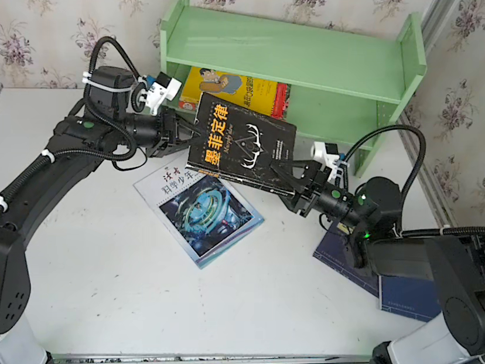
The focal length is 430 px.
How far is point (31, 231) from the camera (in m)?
0.509
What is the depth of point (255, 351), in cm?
79.7
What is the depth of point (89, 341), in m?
0.873
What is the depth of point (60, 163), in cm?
56.5
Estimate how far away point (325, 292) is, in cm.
87.3
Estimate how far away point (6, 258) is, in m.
0.443
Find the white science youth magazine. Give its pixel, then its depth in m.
(209, 217), 0.969 m
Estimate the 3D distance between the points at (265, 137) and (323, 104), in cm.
29.9
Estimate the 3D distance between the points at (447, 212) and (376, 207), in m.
0.507
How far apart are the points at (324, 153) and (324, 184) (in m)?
0.094
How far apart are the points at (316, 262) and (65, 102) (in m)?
0.798
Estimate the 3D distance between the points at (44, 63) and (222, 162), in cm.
67.9
